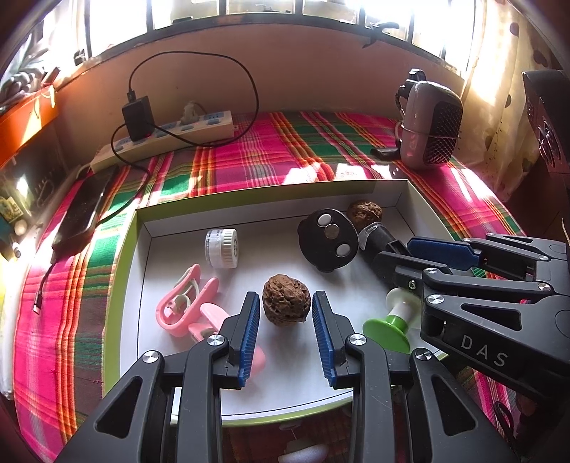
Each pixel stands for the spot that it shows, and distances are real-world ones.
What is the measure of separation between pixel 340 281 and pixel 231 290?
7.6 cm

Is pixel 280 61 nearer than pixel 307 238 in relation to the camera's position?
No

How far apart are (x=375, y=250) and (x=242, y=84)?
38.2 cm

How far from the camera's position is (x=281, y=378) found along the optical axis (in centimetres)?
10.8

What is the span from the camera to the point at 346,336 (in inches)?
3.24

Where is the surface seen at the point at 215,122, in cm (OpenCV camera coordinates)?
(-10.3, -17.7, 28.0)

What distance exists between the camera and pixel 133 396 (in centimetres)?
4.7

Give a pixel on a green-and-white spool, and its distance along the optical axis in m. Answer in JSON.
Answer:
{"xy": [392, 321], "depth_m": 0.096}

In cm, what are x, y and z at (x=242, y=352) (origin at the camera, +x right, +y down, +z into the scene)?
(-1.6, 4.1, 7.3)

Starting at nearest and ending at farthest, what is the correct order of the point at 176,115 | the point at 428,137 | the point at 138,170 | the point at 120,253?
1. the point at 120,253
2. the point at 428,137
3. the point at 138,170
4. the point at 176,115

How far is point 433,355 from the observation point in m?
0.060

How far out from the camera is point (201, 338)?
106mm

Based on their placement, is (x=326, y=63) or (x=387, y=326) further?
(x=326, y=63)

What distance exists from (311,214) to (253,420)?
0.137m

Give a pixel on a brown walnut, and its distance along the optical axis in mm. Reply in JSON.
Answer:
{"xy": [287, 305], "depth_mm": 112}

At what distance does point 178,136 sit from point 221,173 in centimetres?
12.0

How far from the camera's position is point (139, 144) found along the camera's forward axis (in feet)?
0.840

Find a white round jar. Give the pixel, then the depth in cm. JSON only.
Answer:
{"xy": [222, 248], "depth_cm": 13.4}

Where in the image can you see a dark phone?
[82, 214]

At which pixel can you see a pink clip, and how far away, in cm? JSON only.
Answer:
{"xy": [192, 308], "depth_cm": 11.5}

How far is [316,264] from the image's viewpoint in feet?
0.493

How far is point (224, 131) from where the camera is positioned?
0.285m
